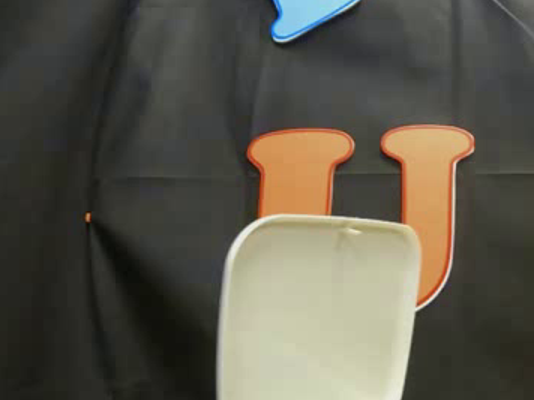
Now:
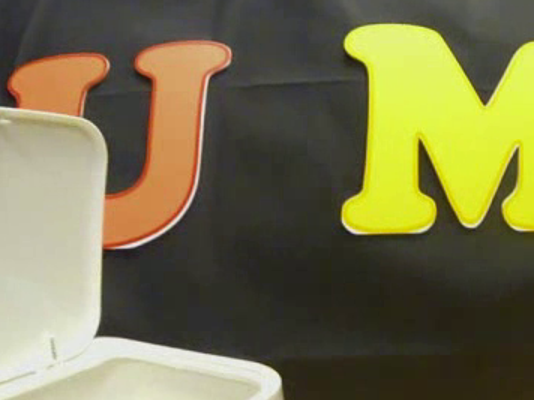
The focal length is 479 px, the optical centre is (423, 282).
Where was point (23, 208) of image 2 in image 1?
[352, 307]
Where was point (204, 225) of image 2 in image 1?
[456, 304]
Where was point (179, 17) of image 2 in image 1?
[415, 97]
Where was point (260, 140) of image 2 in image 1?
[506, 225]
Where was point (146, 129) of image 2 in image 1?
[400, 211]
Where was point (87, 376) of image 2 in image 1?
out of view
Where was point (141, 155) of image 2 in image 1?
hidden
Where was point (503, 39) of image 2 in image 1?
out of view
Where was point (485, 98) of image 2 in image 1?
out of view
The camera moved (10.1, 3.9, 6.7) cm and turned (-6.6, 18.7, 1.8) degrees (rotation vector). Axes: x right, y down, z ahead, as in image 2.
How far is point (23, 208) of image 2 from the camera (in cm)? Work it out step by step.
In image 1: (352, 307)
Lens distortion: too large to triangulate
Depth by eye ≈ 21.6 cm
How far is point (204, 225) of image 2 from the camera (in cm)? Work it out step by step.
In image 1: (456, 304)
Lens distortion: too large to triangulate
Depth by eye ≈ 49.9 cm
